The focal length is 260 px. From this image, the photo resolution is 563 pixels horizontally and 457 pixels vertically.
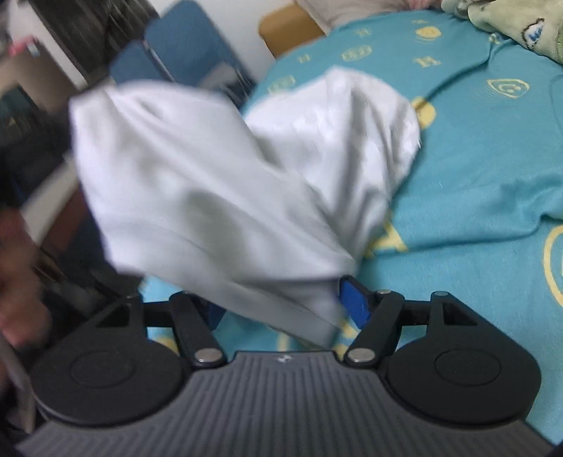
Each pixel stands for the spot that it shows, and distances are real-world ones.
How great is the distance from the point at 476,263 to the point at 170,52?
4.752 feet

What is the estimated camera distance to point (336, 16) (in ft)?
2.33

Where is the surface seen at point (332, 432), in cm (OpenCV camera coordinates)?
(0.8, 3.8, 3.4)

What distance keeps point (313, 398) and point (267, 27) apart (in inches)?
47.94

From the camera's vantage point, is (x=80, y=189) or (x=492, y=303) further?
(x=80, y=189)

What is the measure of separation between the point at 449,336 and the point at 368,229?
0.13 meters

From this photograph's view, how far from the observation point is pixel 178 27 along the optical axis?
37.83 inches

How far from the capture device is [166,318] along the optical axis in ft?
0.28

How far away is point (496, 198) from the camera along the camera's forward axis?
153mm

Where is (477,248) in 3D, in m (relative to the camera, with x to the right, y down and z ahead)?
(0.142, 0.023, 0.155)

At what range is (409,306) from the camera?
8.6 centimetres

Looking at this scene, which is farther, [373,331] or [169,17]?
[169,17]

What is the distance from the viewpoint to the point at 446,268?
162mm

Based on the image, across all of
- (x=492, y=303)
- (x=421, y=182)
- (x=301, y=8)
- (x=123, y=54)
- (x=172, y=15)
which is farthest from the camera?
(x=123, y=54)

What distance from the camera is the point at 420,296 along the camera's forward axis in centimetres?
16.0

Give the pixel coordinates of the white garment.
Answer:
(197,197)

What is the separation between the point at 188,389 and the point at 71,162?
0.74m

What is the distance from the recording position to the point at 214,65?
1104mm
